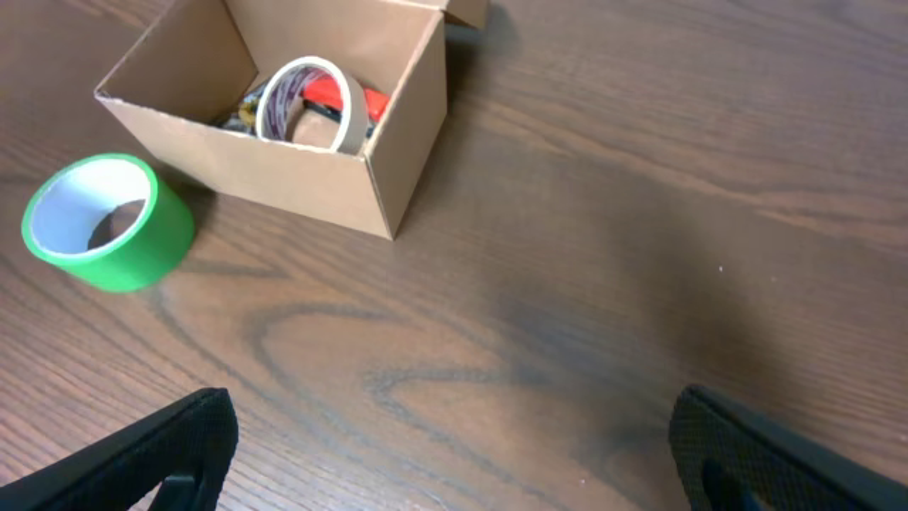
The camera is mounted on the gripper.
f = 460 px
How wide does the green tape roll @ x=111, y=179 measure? 101 mm.
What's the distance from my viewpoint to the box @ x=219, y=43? 365 mm.
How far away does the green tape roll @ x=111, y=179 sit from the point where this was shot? 344 mm.
